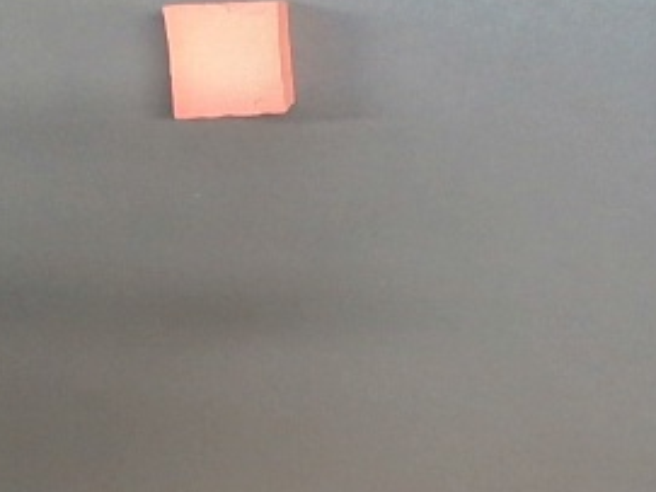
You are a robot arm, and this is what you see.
What's the camera depth reading for the spot at (468, 149)? Answer in cm. Roughly is fine. about 57 cm
how far away is the spot at (18, 207) from the camera in this shot
Answer in cm. Roughly is fine. about 60 cm
How far is the spot at (608, 204) from where the picture was taken? Answer in cm. Roughly is fine. about 58 cm
Give me the range from the camera to the spot at (623, 464). Answer in cm. Roughly is fine. about 62 cm
Compute the depth of the spot at (282, 292) in camera coordinates. Answer in cm. Roughly is fine. about 60 cm
Guess how far the spot at (369, 321) is from the lens. Answer in cm. Roughly is fine. about 60 cm
Quick one: depth of the spot at (330, 374)? Answer in cm. Roughly is fine. about 61 cm
